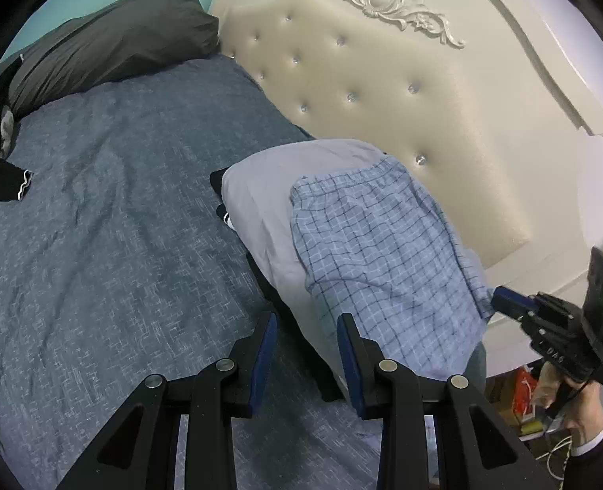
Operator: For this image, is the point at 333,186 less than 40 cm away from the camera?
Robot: Yes.
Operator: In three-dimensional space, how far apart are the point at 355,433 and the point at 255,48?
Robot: Around 90.6 cm.
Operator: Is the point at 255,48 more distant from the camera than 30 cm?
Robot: Yes.
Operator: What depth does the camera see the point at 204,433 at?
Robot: Around 4.4 cm.
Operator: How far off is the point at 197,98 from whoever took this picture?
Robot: Around 49.8 cm.
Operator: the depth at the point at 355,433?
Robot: Around 24.4 cm.
